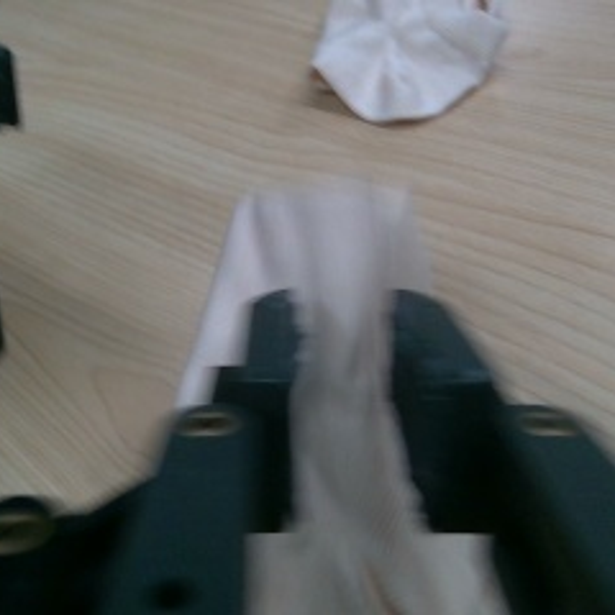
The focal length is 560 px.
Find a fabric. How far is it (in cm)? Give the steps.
Pixel: (406, 49)
Endpoints: (313, 61), (490, 61)
Size in pixels = 490 - 313 = 177 px
Real size: about 7.5 cm
Distance from the camera = focal length * real size / size in pixels = 560 * 7.5 / 177 = 23.7 cm
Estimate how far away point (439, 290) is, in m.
0.176
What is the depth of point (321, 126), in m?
0.240
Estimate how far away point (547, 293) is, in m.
0.168
